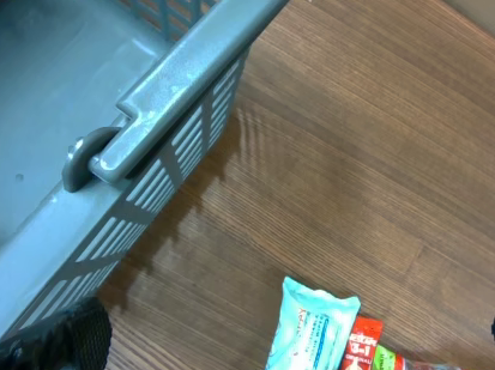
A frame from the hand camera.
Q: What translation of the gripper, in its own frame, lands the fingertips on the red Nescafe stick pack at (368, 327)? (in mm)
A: 64 mm to the right; 228 mm down; 211 mm forward
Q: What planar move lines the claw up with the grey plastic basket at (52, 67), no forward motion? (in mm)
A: 237 mm to the left; 8 mm up
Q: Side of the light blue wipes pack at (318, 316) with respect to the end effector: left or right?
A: Right
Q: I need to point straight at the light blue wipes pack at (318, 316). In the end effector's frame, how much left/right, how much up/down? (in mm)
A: 14 mm to the right; 206 mm down
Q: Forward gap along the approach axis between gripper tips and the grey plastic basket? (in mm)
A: 301 mm
